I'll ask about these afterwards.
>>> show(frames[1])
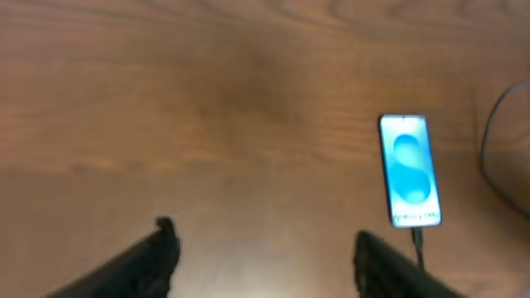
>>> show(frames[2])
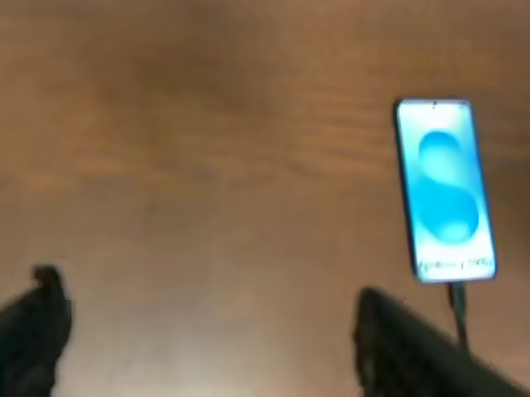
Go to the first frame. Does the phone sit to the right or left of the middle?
Right
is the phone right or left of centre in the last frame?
Right
